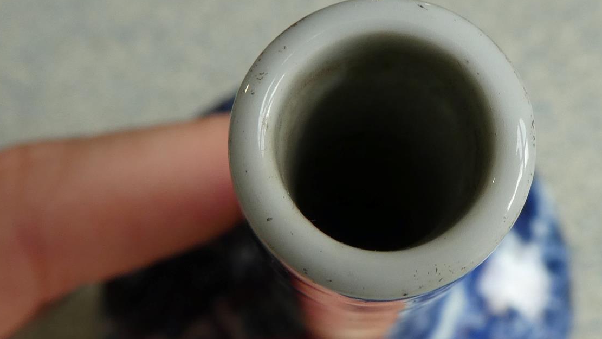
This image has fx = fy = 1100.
Is the vase opening small enough across to fit a 0.4 inches opening?
Answer:
no
